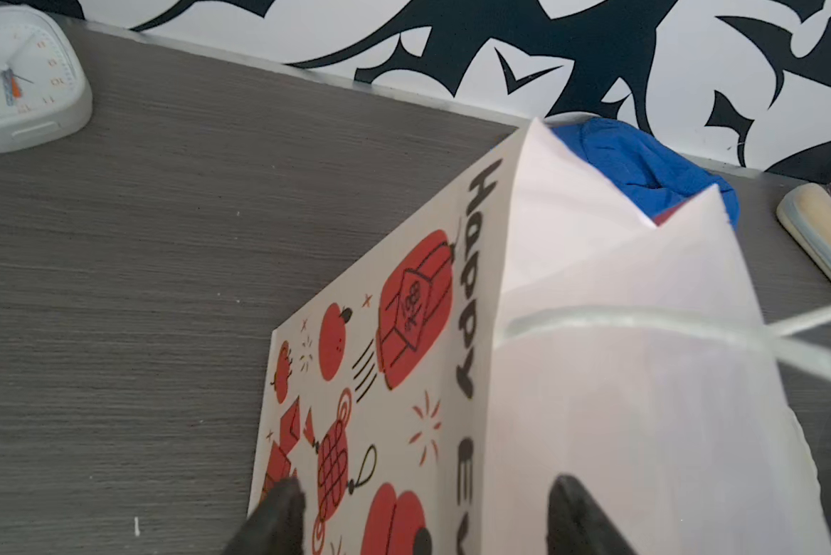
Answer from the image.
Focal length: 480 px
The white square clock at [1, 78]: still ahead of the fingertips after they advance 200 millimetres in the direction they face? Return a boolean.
True
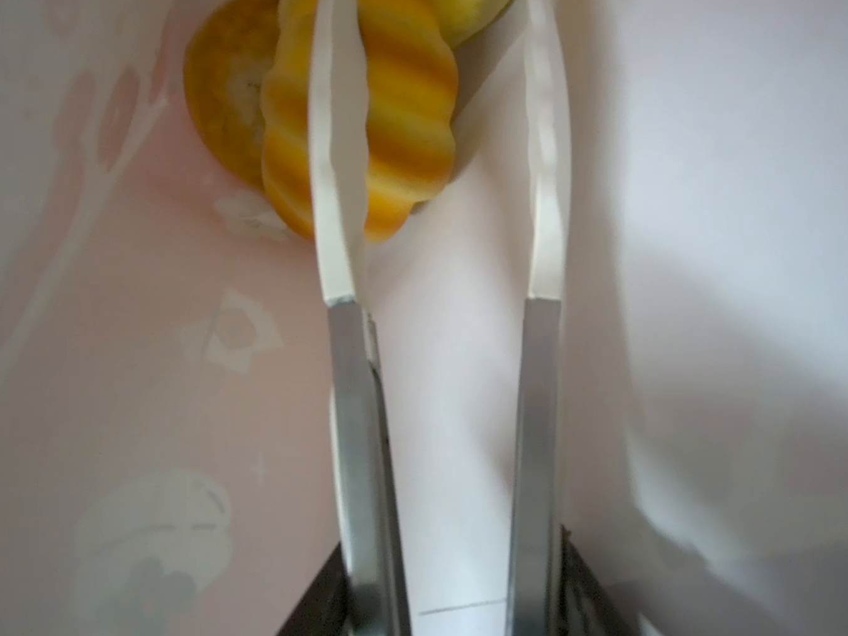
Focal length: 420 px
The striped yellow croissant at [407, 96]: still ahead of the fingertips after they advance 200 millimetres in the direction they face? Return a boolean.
False
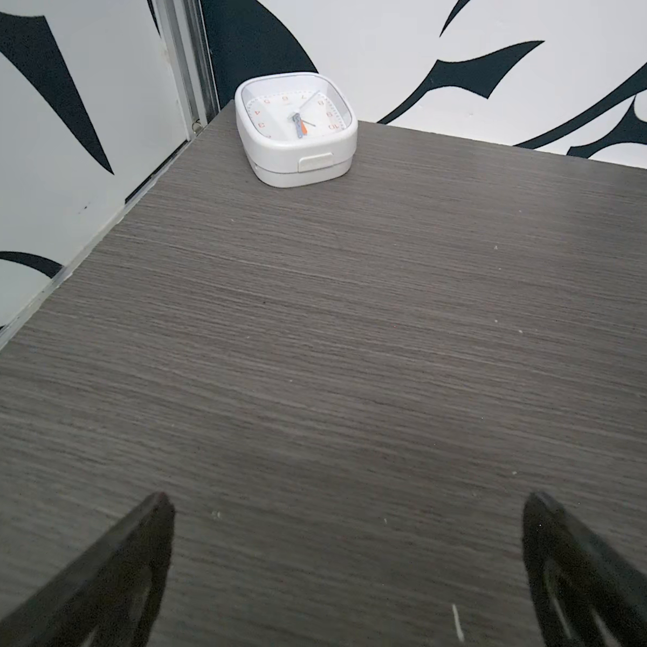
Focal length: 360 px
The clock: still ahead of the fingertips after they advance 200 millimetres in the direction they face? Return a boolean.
True
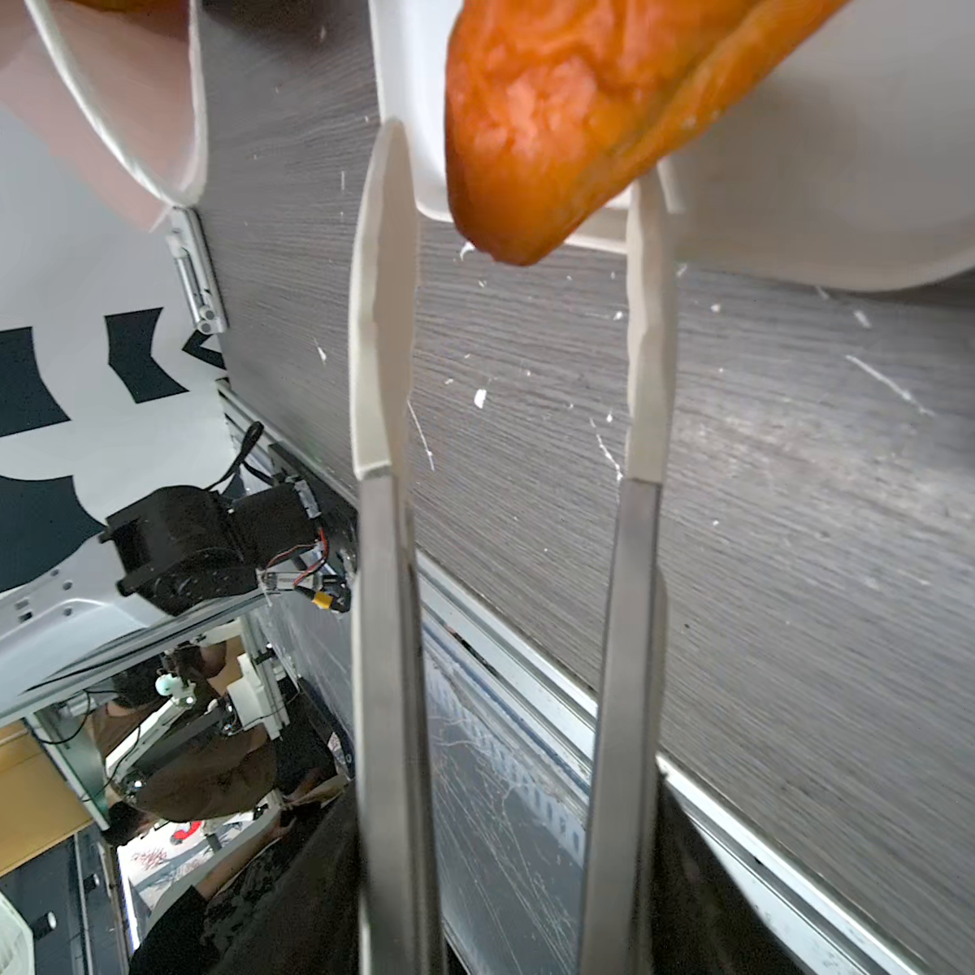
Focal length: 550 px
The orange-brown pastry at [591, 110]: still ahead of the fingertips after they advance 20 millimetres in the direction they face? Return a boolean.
True
